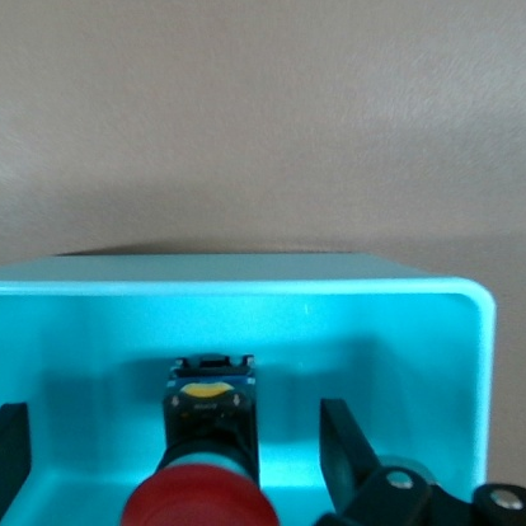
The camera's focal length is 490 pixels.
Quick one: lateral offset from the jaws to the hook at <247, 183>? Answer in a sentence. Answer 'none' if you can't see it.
none
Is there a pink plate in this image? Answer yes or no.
no
Give a pixel on a red button, and its distance along the optical axis in cm. Answer 'none' if you can't see it.
<198, 503>, 11.2 cm
